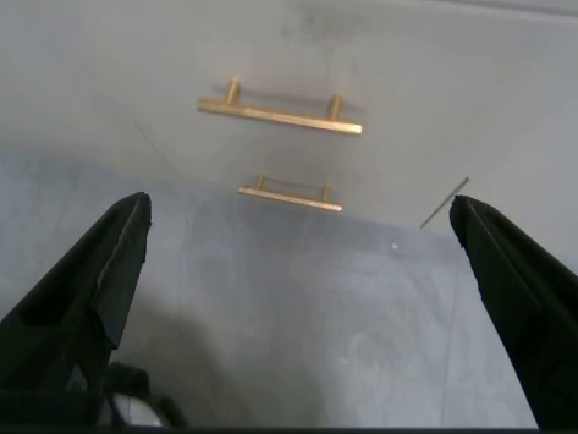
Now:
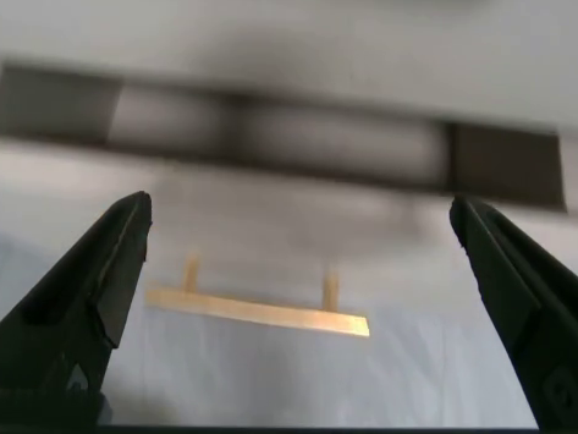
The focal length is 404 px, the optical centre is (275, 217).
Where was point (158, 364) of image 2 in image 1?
[192, 289]
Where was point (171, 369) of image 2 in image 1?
[203, 294]
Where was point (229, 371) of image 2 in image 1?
[254, 299]
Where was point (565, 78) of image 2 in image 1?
out of view
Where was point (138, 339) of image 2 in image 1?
[177, 266]
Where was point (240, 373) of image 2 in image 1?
[263, 302]
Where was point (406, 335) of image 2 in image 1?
[420, 281]
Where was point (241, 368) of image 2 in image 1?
[265, 298]
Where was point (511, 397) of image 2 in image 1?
hidden
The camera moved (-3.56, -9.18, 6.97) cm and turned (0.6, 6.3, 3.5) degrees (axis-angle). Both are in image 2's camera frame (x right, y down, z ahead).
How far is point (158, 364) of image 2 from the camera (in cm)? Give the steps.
Same point in image 1: (192, 289)
Lens distortion: small
Corrected for the turn = (192, 289) rotated by (-0.6, -6.3, -3.5) degrees = (149, 302)
Disparity in y = 302 - 364 = -62 px
Pixels from centre = 302 - 217 = 85 px
Depth = (focal length × move down - pixels from centre × move ahead) / disparity = (404 × (-9.18) - 85 × 6.97) / (-62) = (-3708.72 - 592.45) / (-62) = -4301.17 / (-62) = 69.4 cm
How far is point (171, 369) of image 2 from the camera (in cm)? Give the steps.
Same point in image 1: (203, 294)
Lens distortion: small
Corrected for the turn = (203, 294) rotated by (-0.6, -6.3, -3.5) degrees = (161, 306)
Disparity in y = 306 - 369 = -63 px
Pixels from centre = 306 - 217 = 89 px
Depth = (focal length × move down - pixels from centre × move ahead) / disparity = (404 × (-9.18) - 89 × 6.97) / (-63) = (-3708.72 - 620.33) / (-63) = -4329.05 / (-63) = 68.7 cm
